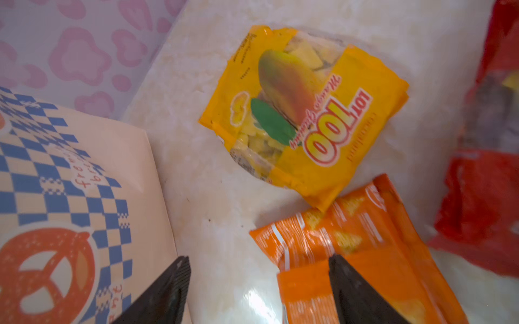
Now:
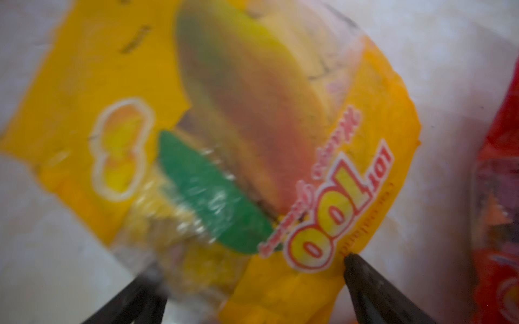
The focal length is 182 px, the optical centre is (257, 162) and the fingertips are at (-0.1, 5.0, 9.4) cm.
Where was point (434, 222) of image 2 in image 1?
[438, 150]
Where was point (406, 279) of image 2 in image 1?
[412, 189]
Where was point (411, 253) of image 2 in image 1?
[415, 172]
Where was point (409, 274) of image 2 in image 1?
[414, 186]
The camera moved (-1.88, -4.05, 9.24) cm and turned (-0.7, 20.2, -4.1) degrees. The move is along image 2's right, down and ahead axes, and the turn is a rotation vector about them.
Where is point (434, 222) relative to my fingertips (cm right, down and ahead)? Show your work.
Same point in image 1: (438, 150)
Lens distortion: small
Corrected for the turn = (438, 150) rotated by (0.7, -20.2, 4.1) degrees = (341, 159)
Shift in x = 341 - 434 = -93 px
Pixels from centre = 341 - 257 = 84 px
Depth = (focal length × move right - pixels from centre × move ahead) / shift = (182 × (-1.88) - 84 × 9.24) / (-93) = (-342.16 - 776.16) / (-93) = -1118.32 / (-93) = 12.0 cm
Right of the camera ≈ 11.7 cm
Down from the camera ≈ 3.7 cm
Offset = (right, down, depth) - fingertips = (11.7, 3.7, 12.0) - (-0.1, 5.0, 9.4) = (11.8, -1.3, 2.6) cm
Between the fingers? no
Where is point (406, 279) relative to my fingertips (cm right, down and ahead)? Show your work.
Same point in image 1: (412, 189)
Lens distortion: small
Corrected for the turn = (412, 189) rotated by (0.7, -20.2, 4.1) degrees = (322, 189)
Shift in y = 189 - 279 = -90 px
Pixels from centre = 189 - 162 = 27 px
Depth = (focal length × move down - pixels from centre × move ahead) / shift = (182 × (-4.05) - 27 × 9.24) / (-90) = (-737.1 - 249.48) / (-90) = -986.58 / (-90) = 11.0 cm
Right of the camera ≈ 9.1 cm
Down from the camera ≈ 6.6 cm
Offset = (right, down, depth) - fingertips = (9.1, 6.6, 11.0) - (-0.1, 5.0, 9.4) = (9.2, 1.6, 1.6) cm
Between the fingers? no
